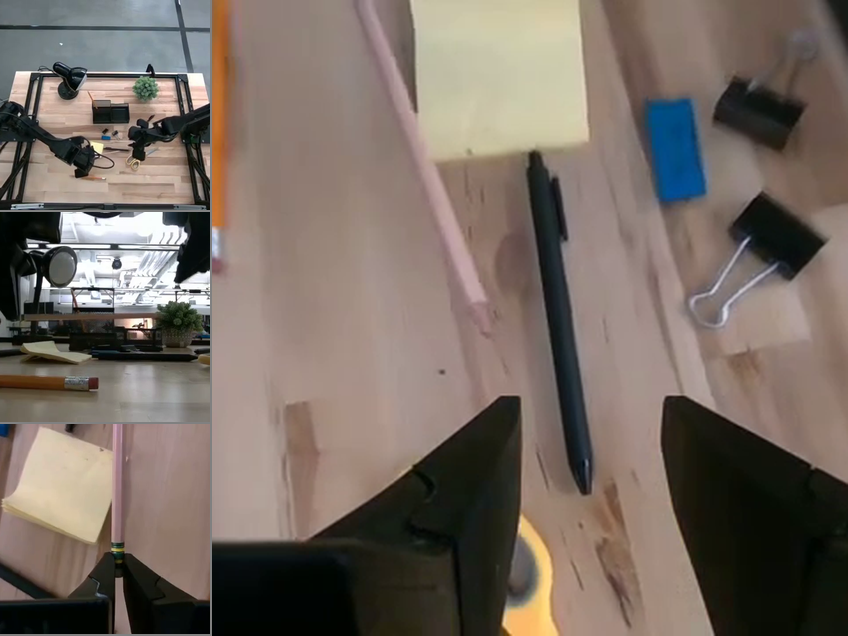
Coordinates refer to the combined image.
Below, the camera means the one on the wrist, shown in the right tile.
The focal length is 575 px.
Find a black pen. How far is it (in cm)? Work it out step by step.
Location: (559, 345)
Edges: (539, 153), (587, 493)
Size in pixels = sqrt((587 - 539)**2 + (493 - 153)**2) = 343 px
Actual size ~ 14.3 cm
Depth = focal length * actual size / size in pixels = 575 * 14.3 / 343 = 24.0 cm
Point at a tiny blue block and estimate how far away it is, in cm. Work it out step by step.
Location: (675, 149)
Edges: (648, 153), (701, 145)
Size in pixels = sqrt((701 - 648)**2 + (153 - 145)**2) = 54 px
Actual size ~ 2.2 cm
Depth = focal length * actual size / size in pixels = 575 * 2.2 / 54 = 23.4 cm
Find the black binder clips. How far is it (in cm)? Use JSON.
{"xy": [769, 234], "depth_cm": 22.4}
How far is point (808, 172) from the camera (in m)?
0.24
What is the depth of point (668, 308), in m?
0.23
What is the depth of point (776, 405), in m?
0.22
